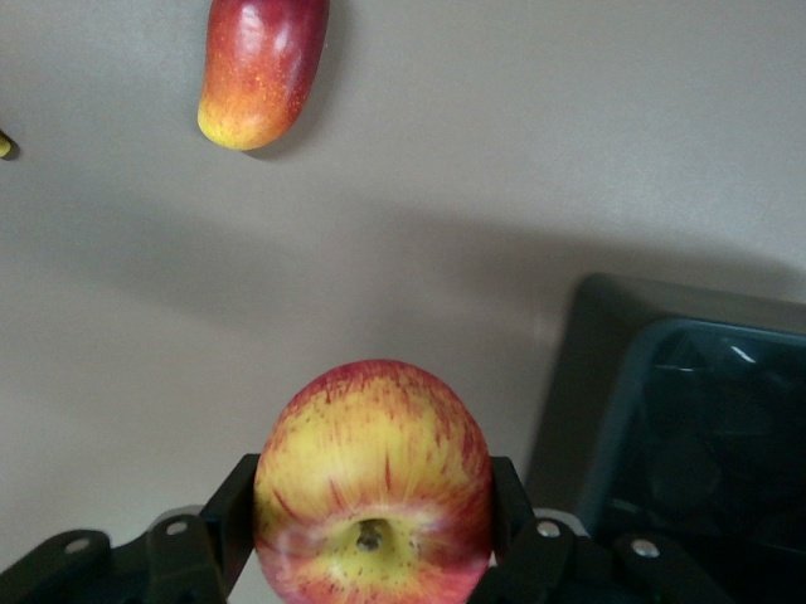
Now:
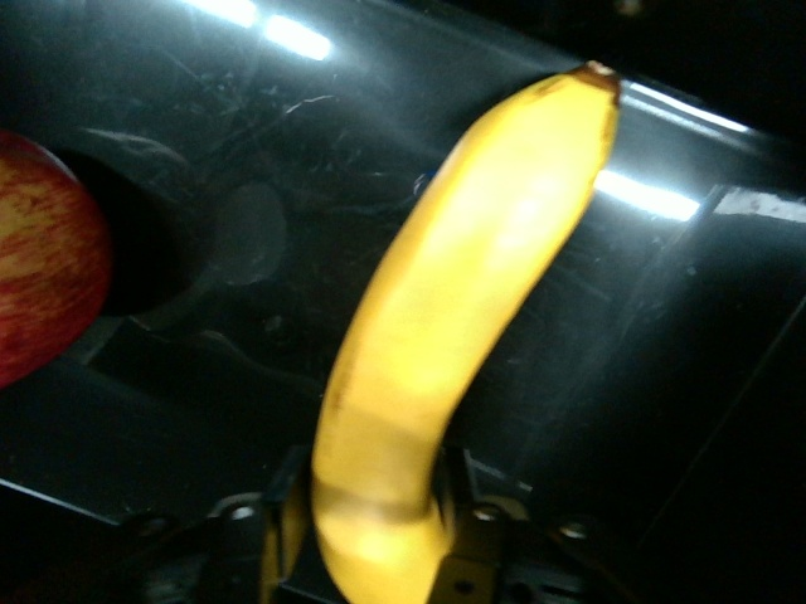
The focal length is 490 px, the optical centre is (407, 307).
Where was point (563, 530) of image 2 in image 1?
on the gripper
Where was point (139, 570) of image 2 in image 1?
on the gripper
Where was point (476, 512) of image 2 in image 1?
on the gripper
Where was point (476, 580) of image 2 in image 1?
on the gripper
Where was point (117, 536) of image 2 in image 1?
on the gripper
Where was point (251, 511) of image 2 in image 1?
on the gripper
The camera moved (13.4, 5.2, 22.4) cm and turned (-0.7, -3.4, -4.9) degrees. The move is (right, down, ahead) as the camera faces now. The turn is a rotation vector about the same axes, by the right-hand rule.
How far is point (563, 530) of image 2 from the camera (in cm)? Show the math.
Match in image 1: it moves with the camera, so can't triangulate
Depth by eye ≈ 10.9 cm
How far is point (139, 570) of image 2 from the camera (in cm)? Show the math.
Match in image 1: it moves with the camera, so can't triangulate
Depth by eye ≈ 9.8 cm
